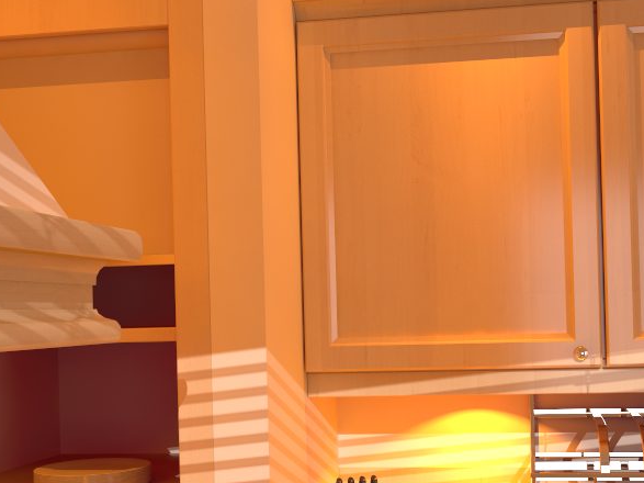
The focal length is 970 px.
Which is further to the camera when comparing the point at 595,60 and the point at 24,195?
the point at 595,60

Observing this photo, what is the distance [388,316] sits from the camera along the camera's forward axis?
1.95 m

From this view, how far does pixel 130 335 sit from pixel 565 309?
831mm

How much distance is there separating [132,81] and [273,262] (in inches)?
17.2

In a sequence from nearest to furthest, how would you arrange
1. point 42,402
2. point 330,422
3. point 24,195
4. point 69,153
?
1. point 24,195
2. point 69,153
3. point 330,422
4. point 42,402

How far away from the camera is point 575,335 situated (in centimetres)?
186

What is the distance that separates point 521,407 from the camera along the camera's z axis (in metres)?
2.19

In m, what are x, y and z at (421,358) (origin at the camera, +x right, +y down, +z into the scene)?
(0.20, 0.23, 1.92)

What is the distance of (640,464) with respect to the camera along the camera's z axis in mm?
2114

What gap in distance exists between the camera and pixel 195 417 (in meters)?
1.73

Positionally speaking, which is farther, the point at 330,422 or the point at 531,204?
the point at 330,422

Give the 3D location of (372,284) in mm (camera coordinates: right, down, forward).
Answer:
(102, 88, 1959)

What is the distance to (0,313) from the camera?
0.95m

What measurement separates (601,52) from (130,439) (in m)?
1.42

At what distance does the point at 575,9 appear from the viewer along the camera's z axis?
190 cm

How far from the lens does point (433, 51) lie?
197 cm

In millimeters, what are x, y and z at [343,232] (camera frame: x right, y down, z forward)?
(45, -18, 1978)

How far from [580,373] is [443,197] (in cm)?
44

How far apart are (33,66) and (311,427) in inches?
35.1

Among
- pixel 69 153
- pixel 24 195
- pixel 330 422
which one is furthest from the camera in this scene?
pixel 330 422

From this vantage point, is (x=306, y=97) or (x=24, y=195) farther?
(x=306, y=97)

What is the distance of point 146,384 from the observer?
2.39 metres

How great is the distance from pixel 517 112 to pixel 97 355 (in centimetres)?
119
